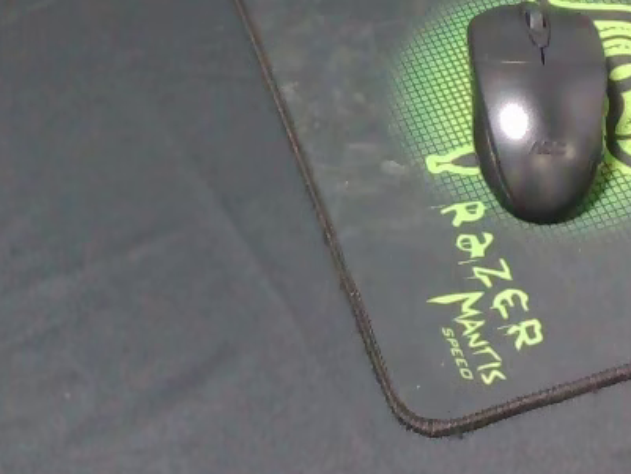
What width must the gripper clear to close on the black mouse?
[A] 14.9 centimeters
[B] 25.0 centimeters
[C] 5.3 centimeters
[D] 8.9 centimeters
[C] 5.3 centimeters
